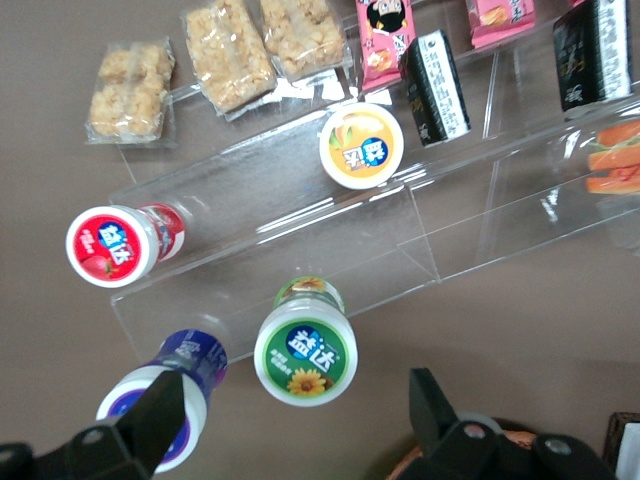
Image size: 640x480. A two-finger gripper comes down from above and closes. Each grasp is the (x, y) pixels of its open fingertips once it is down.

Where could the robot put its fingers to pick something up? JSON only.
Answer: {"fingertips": [[91, 87], [180, 102]]}

